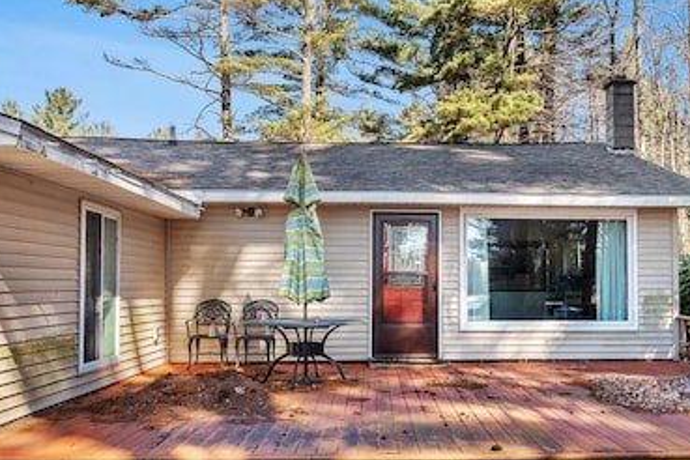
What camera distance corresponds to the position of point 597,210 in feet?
23.3

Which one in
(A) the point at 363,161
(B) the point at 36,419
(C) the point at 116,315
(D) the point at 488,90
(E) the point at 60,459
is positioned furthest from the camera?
(D) the point at 488,90

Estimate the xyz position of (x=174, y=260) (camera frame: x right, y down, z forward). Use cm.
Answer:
(-198, 37, 756)

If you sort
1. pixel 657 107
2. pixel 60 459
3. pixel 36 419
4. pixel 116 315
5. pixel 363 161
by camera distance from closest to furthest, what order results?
pixel 60 459
pixel 36 419
pixel 116 315
pixel 363 161
pixel 657 107

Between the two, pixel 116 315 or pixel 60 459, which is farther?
pixel 116 315

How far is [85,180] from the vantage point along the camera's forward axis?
5046 millimetres

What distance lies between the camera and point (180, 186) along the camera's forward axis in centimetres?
744

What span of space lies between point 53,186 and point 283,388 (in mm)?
2615

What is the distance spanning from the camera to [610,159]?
8.42 m

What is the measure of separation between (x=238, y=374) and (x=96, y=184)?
7.67ft

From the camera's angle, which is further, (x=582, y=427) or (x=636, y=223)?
(x=636, y=223)

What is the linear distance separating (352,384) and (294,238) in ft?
5.06

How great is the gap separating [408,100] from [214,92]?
4907 mm

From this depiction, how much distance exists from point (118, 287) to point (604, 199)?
5.33 metres

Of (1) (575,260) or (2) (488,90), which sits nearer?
(1) (575,260)

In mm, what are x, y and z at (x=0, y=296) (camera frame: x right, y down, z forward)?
(-2350, 465, 4545)

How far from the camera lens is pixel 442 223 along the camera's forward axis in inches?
285

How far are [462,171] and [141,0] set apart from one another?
10881 mm

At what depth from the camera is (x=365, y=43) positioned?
15527 mm

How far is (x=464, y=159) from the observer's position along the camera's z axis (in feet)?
28.4

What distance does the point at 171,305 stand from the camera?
7.56 meters

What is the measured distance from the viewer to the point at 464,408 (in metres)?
4.89

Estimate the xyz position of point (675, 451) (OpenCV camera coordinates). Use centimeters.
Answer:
(208, 139, 359)
